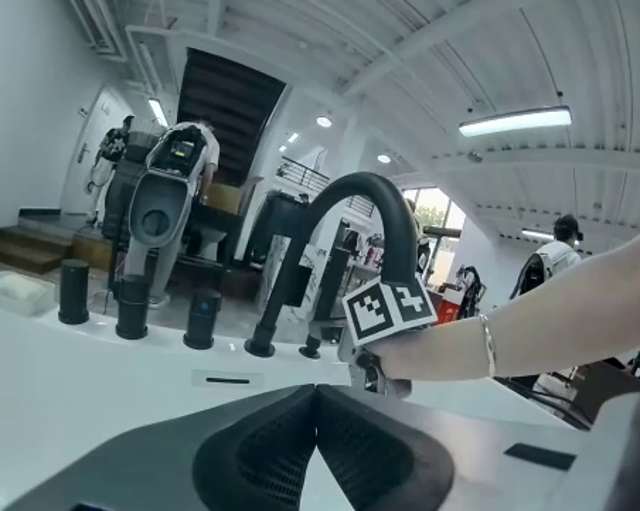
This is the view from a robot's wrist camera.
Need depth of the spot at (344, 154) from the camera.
around 2.9m

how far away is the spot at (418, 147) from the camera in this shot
around 3.6m

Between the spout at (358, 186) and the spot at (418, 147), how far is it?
around 4.2m

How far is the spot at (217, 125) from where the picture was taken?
around 3.2m

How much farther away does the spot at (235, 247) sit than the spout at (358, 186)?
around 2.4m

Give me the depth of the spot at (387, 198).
around 0.2m

